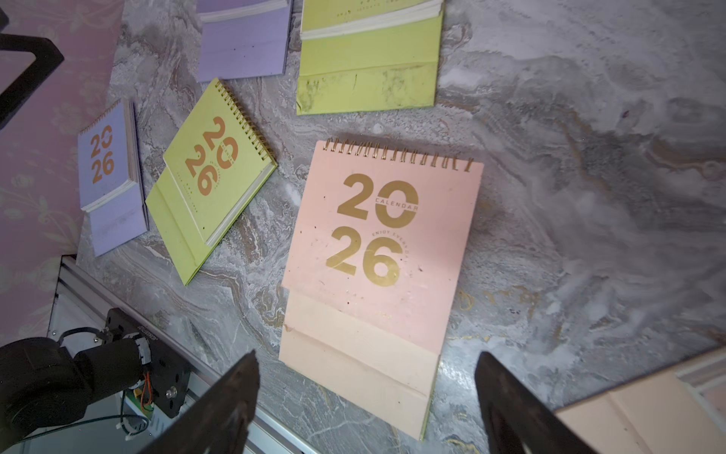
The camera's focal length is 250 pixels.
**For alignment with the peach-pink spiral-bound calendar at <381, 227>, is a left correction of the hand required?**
no

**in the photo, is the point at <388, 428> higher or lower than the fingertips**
lower

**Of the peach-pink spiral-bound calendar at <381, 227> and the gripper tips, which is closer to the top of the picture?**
the peach-pink spiral-bound calendar at <381, 227>

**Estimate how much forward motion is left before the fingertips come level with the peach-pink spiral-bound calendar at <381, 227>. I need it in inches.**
5 inches

